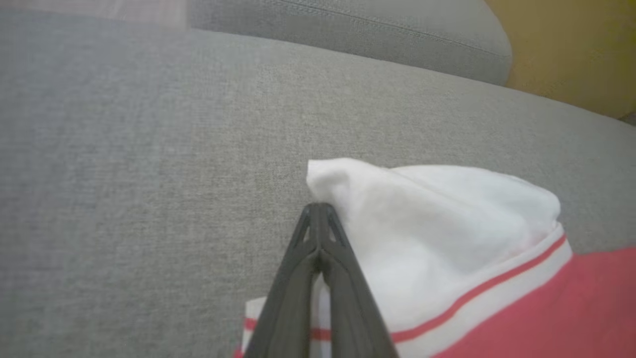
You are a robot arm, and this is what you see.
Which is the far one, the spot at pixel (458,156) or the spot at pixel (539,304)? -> spot at pixel (458,156)
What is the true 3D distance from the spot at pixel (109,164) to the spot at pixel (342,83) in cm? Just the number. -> 14.4
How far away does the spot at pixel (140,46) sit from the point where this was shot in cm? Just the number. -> 14.3
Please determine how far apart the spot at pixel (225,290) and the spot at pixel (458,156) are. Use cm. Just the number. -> 15.8
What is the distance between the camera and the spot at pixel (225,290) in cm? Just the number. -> 8.9
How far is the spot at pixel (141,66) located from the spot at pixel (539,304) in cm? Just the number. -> 24.1
